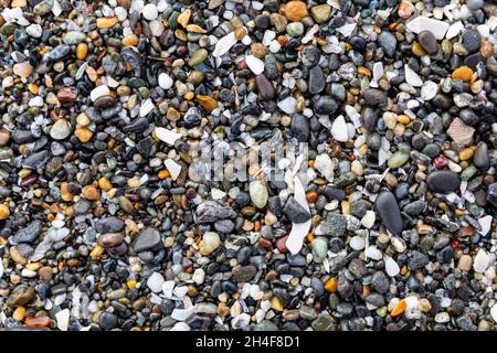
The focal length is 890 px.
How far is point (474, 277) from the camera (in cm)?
42.1
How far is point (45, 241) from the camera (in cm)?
42.7
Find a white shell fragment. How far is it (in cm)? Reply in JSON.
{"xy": [298, 226], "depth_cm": 42.0}
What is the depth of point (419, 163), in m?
0.420
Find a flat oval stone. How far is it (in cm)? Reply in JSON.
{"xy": [389, 212], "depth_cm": 41.7}
